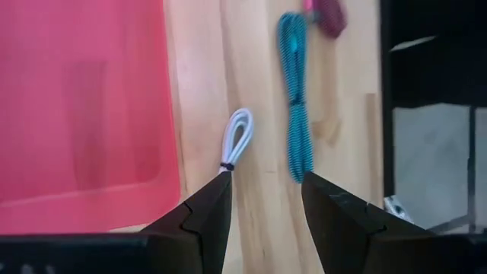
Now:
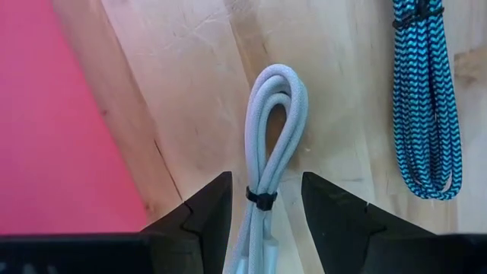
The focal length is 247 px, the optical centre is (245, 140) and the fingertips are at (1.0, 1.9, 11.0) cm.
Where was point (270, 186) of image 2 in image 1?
[233, 160]
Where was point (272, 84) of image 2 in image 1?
[240, 116]
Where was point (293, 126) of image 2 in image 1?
[246, 135]
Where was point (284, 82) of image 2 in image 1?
[245, 116]
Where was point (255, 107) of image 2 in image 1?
[231, 127]
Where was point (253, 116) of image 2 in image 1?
[229, 130]
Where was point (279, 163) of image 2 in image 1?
[238, 153]
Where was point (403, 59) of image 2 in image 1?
[291, 120]
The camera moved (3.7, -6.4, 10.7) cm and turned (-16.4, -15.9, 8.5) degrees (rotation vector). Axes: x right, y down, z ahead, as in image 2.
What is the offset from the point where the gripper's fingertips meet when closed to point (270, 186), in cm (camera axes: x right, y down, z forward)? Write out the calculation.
Match in image 1: (233, 160)
Lens distortion: small
With the camera's turn undone = (233, 160) rotated by (16.4, 15.9, -8.5) degrees = (301, 84)
Shift in y = 84 − 186 = -102 px
Pixels from centre = 84 − 140 = -56 px
Depth = (focal length × move down − pixels from centre × move ahead) ÷ shift = (247 × (-6.4) − (-56) × 10.7) ÷ (-102) = (-1580.8 − (-599.2)) ÷ (-102) = -981.6 ÷ (-102) = 9.6 cm
Right of the camera = (x − centre x) × depth ÷ focal length = (270 − 245) × 9.6 ÷ 247 = 1.0 cm
Down from the camera = (y − centre y) × depth ÷ focal length = (186 − 140) × 9.6 ÷ 247 = 1.8 cm
From the fingertips = (right, down, depth) − fingertips = (1.0, 1.8, 9.6) − (1.0, 1.9, 11.0) = (0.0, -0.1, -1.4) cm
Would the fingertips close on that exact spot? yes
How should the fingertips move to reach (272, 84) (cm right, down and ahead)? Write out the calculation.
Match in image 1: (240, 116)
Lens distortion: small
With the camera's turn undone = (240, 116) rotated by (16.4, 15.9, -8.5) degrees = (303, 34)
Shift in y = 34 − 84 = -50 px
Pixels from centre = 34 − 140 = -106 px
Depth = (focal length × move down − pixels from centre × move ahead) ÷ shift = (247 × (-6.4) − (-106) × 10.7) ÷ (-50) = (-1580.8 − (-1134.2)) ÷ (-50) = -446.6 ÷ (-50) = 8.9 cm
Right of the camera = (x − centre x) × depth ÷ focal length = (272 − 245) × 8.9 ÷ 247 = 1.0 cm
Down from the camera = (y − centre y) × depth ÷ focal length = (84 − 140) × 8.9 ÷ 247 = -2.0 cm
From the fingertips = (right, down, depth) − fingertips = (1.0, -2.0, 8.9) − (1.0, 1.9, 11.0) = (0.0, -3.9, -2.1) cm
Would the fingertips close on that exact spot? no
